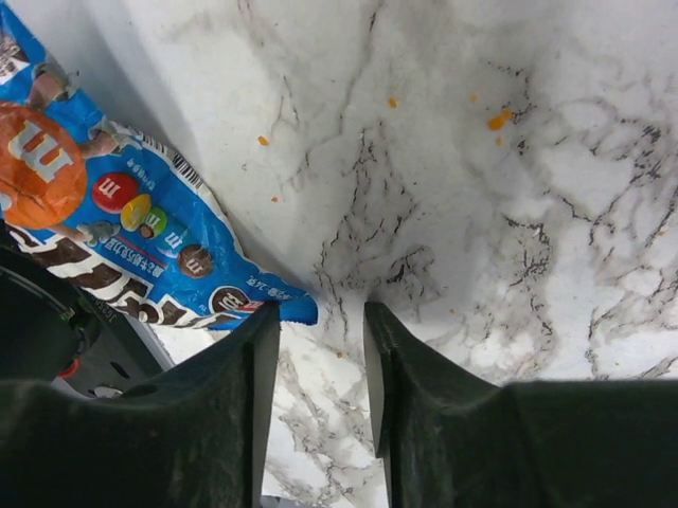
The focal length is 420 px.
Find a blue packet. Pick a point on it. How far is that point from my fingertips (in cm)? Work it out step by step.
Where the fingertips would meet: pixel (321, 307), depth ≈ 14.9 cm
Blue packet: pixel (109, 206), depth ≈ 10.8 cm
Forward = object depth - fingertip depth = 10.8 - 14.9 = -4.1 cm
Right of the fingertips ≈ -5.4 cm
Down from the fingertips ≈ -3.1 cm
Straight-line distance = √(forward² + right² + down²) = √((-4.1)² + (-5.4)² + (-3.1)²) = 7.5 cm
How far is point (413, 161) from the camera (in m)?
0.107
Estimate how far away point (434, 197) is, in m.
0.112
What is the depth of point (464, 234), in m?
0.118
